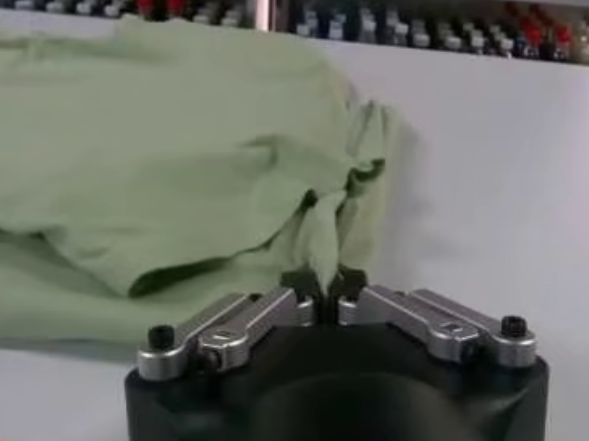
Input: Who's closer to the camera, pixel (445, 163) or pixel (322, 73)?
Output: Pixel (445, 163)
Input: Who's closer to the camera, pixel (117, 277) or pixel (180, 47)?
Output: Pixel (117, 277)
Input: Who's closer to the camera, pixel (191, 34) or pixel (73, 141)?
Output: Pixel (73, 141)
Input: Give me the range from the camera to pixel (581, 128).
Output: 408mm
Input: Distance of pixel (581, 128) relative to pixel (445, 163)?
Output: 144mm
